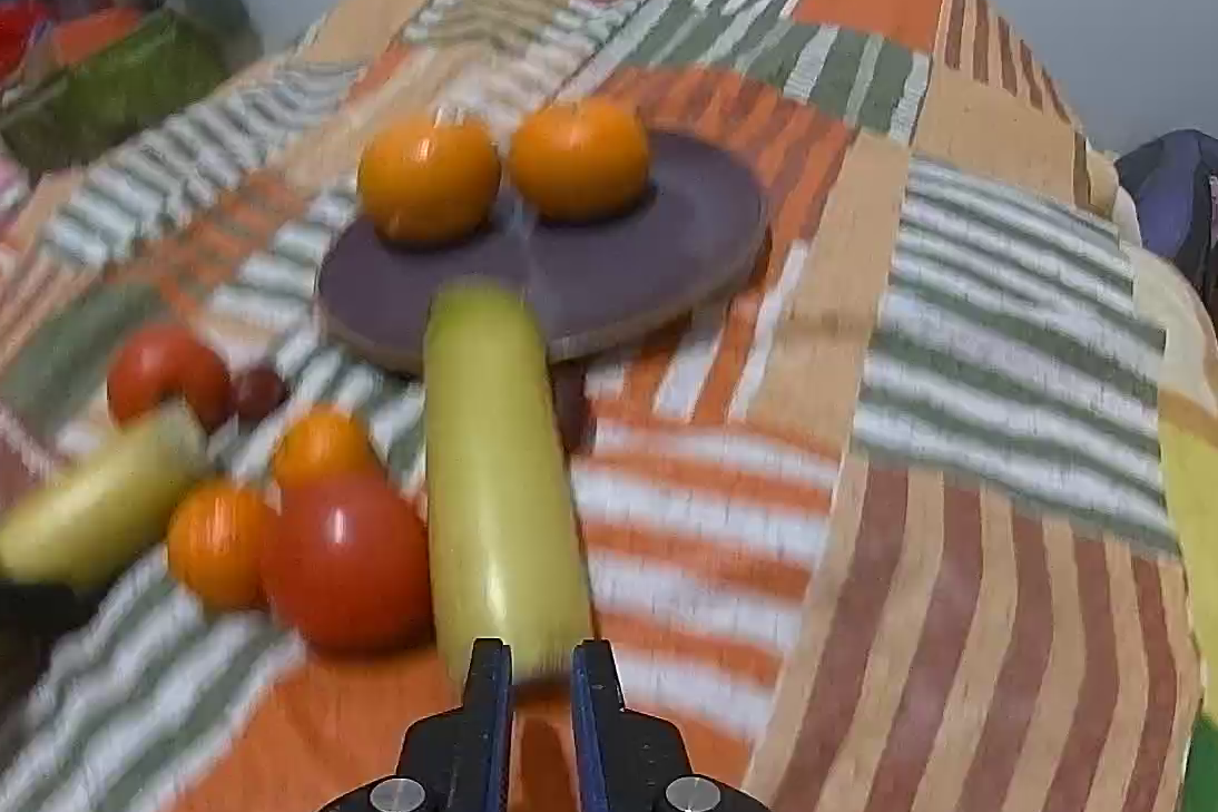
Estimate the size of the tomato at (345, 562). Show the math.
Physical size: about 4.3 cm
Edge pixels: (339, 475), (352, 650)
Apparent size = sqrt((352 - 339)^2 + (650 - 475)^2) = 175 px
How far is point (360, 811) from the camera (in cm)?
7.6
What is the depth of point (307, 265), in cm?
30.1
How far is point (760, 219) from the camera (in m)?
0.233
